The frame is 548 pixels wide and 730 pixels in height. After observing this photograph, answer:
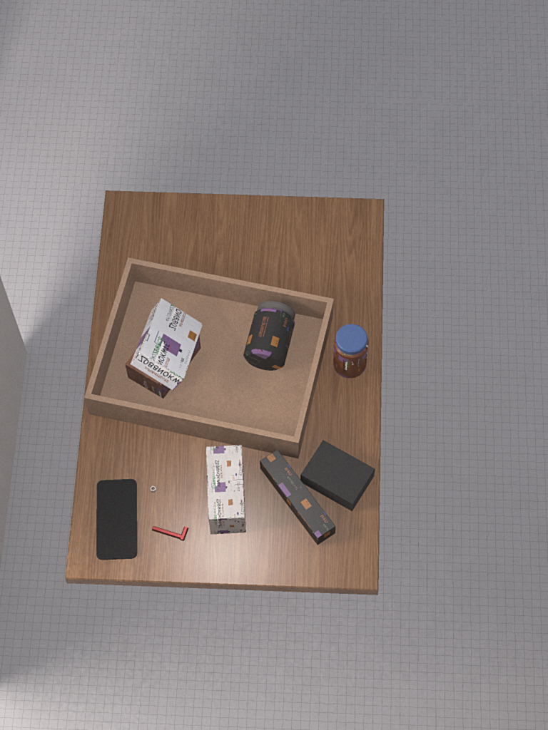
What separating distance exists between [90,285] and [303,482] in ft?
4.154

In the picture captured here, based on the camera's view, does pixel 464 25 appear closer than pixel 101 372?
No

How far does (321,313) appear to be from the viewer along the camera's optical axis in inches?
117.00

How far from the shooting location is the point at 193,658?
3512mm

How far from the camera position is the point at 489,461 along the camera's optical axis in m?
3.708

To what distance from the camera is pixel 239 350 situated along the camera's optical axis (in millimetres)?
2966

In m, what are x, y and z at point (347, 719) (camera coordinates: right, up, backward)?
(0.163, -0.783, -3.449)

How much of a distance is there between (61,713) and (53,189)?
1362 mm

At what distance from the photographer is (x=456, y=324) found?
152.18 inches

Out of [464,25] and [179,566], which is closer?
[179,566]

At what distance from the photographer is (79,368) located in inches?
150.60

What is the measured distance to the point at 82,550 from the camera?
2801mm

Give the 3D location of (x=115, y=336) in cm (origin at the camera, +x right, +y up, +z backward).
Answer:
(-29.9, 5.3, -296.1)

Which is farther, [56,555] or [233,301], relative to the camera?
[56,555]

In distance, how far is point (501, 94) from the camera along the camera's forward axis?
4.159 metres

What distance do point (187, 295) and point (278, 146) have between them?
117.7 centimetres

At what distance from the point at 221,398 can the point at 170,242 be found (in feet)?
1.162
